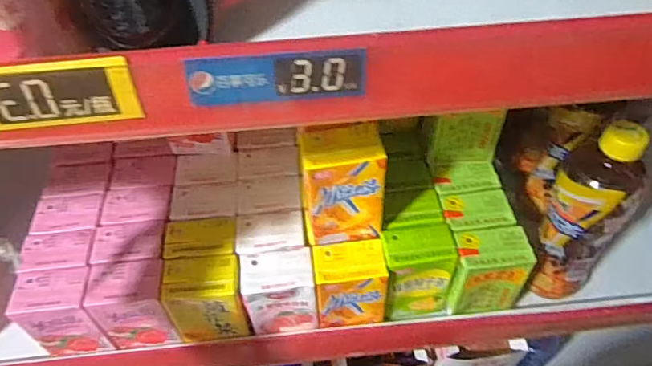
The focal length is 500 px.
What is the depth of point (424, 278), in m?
0.468
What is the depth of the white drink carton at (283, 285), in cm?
47.6
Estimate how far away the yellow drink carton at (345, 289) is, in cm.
48.1
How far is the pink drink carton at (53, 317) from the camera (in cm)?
47.4
